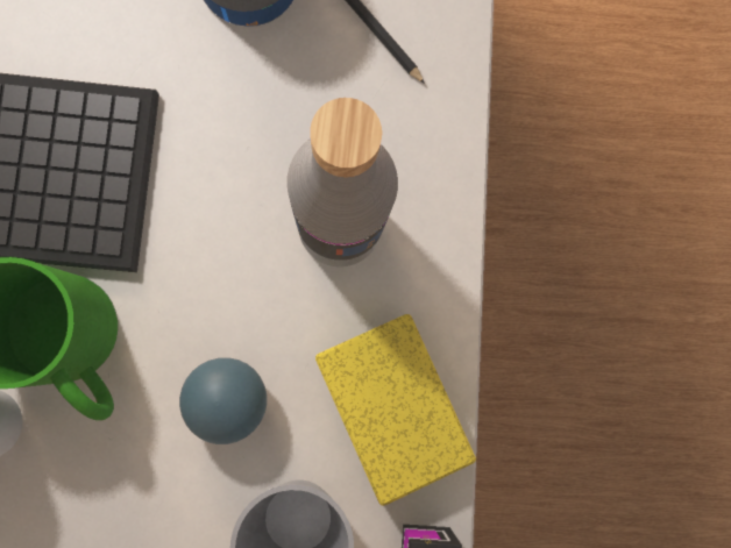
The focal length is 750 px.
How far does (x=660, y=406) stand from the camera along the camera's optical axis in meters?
1.431

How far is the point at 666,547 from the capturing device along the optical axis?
4.607 ft

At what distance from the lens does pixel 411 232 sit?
0.544 meters

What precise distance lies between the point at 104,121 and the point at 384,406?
0.275m

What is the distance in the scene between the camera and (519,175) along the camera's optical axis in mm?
1466

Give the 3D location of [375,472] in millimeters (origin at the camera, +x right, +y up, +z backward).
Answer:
(7, -131, -493)

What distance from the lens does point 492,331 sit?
1432 millimetres

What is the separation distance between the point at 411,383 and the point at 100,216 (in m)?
0.240

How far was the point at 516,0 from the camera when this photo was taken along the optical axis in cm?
150.3

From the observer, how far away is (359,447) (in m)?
0.494

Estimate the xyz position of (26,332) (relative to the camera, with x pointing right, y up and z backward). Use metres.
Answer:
(-0.233, -0.040, -0.521)

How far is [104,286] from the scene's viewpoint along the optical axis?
53.0 cm

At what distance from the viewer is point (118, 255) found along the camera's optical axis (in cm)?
51.7

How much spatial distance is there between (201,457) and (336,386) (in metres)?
0.110

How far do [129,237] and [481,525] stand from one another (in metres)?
1.071

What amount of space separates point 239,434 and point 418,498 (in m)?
0.137

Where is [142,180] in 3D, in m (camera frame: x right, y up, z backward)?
(-0.155, 0.065, -0.526)
